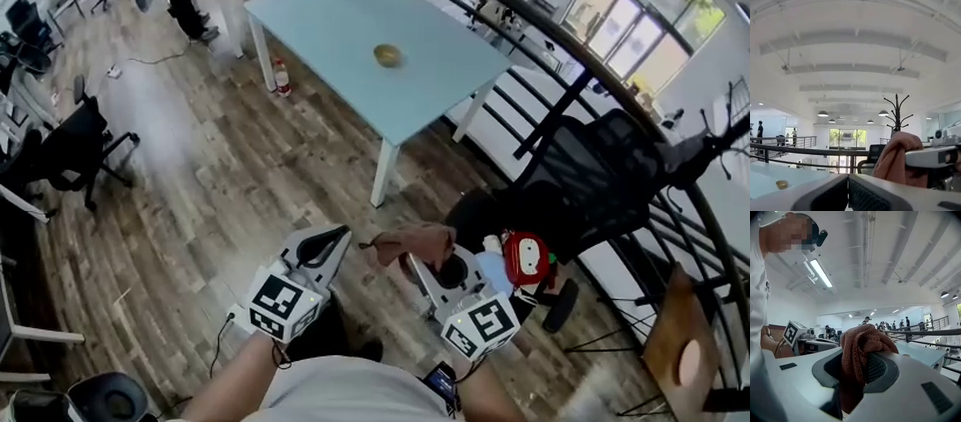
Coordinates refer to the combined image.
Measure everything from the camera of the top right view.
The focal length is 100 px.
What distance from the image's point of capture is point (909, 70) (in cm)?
403.6

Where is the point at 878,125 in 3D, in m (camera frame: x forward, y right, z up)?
(7.185, 1.695, -1.401)

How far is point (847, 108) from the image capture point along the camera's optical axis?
6842 millimetres

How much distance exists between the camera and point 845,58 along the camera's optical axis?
345.3 centimetres

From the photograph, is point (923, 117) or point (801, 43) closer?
point (801, 43)

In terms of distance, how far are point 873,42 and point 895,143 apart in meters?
2.999

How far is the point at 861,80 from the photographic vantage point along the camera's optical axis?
4.789 m

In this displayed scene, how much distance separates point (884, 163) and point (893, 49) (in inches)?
136.46

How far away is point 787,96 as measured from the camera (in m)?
4.064

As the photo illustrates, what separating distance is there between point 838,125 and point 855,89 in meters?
2.922

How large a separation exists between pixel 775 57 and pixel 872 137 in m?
7.011

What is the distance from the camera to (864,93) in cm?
579.3

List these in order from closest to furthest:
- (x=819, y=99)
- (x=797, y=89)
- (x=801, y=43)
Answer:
1. (x=801, y=43)
2. (x=797, y=89)
3. (x=819, y=99)

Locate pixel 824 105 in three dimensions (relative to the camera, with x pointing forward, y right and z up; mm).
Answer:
(6749, -2081, 13)

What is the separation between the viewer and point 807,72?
395.8 centimetres

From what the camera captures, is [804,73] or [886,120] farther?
[886,120]

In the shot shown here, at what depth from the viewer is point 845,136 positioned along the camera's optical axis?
6.702m
